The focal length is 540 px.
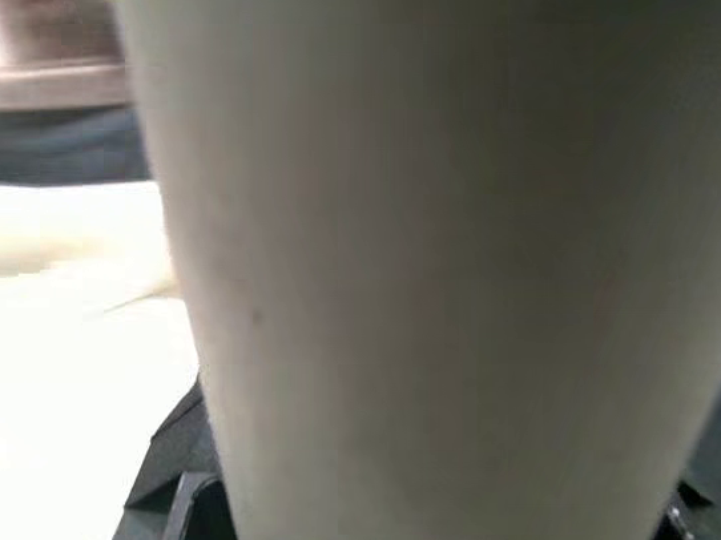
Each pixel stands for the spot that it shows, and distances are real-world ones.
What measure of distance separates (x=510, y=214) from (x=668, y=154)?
0.038 ft

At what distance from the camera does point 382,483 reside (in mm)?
53

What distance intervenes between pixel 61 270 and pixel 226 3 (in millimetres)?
299

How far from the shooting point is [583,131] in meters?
0.036

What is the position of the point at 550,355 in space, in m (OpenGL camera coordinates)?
(0.015, -0.007, -0.045)

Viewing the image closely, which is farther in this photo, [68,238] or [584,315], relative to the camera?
[68,238]

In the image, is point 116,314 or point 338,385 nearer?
point 338,385

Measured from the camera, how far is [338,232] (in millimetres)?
41

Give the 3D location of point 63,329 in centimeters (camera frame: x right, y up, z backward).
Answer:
(-15.0, -3.0, -26.4)

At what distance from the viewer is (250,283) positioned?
0.046 metres

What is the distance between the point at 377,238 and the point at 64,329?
271 mm

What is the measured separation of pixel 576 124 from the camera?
36 millimetres

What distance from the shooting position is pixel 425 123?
0.119 feet

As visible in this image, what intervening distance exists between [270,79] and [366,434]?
0.032 metres

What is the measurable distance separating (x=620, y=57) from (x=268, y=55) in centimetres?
2.3

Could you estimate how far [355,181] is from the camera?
39 millimetres

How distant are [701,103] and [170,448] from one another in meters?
0.065

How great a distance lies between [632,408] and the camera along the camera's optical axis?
0.050 m

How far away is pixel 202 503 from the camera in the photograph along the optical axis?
0.200 feet

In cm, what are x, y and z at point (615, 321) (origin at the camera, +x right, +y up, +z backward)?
(2.0, -0.4, -4.4)

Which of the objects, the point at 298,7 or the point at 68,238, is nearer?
the point at 298,7
